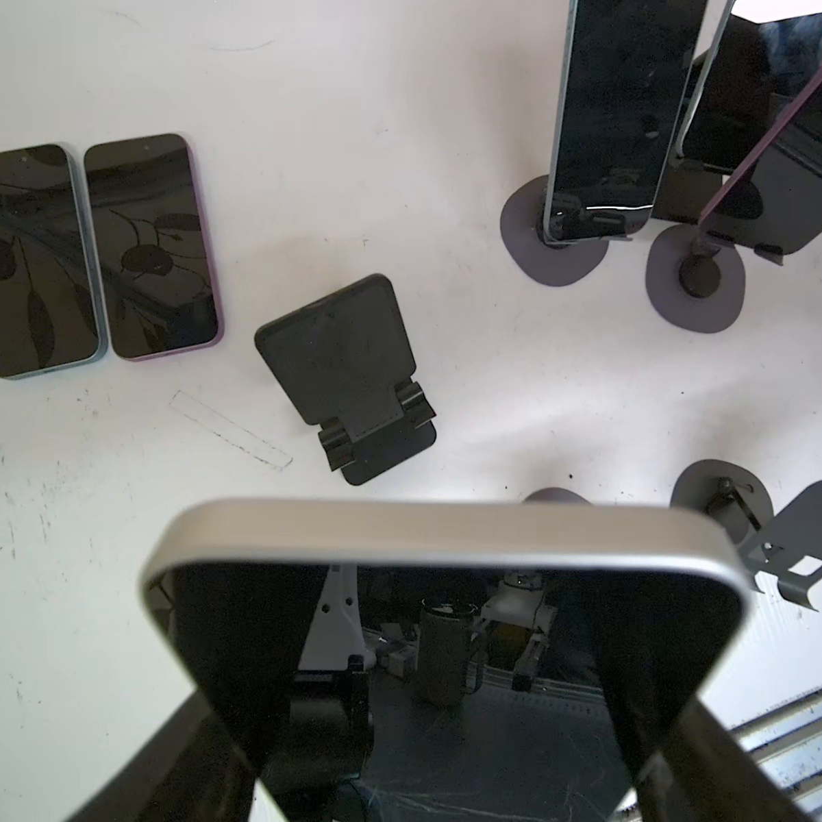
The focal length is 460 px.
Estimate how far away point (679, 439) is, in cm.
34.7
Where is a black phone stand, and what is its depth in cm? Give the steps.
Location: (336, 352)
Edges: (298, 411), (412, 357)
Apparent span = √((412 − 298)² + (411 − 357)²) = 126 px
Real span ≈ 6.7 cm
Distance = focal length × real span ÷ apparent span = 460 × 6.7 ÷ 126 = 24.5 cm
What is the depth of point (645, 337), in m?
0.355
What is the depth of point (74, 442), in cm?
30.5
